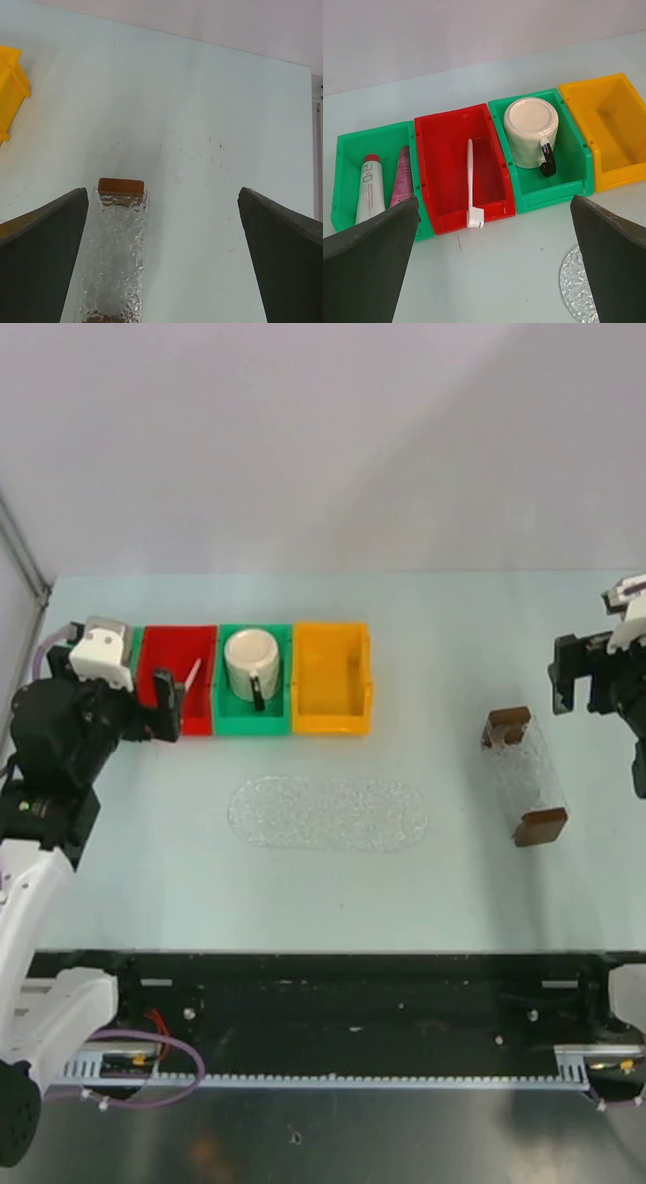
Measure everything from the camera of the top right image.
[request] Estimate the straight-line distance from the gripper tips to the red bin at column 424, row 169.
[reply] Around 0.251 metres
[request] After going 0.091 metres forward, am I still short of the white tube at column 366, row 189?
[reply] Yes
[request] I need to center on the white tube at column 366, row 189. Shift left or right?
[reply] Left
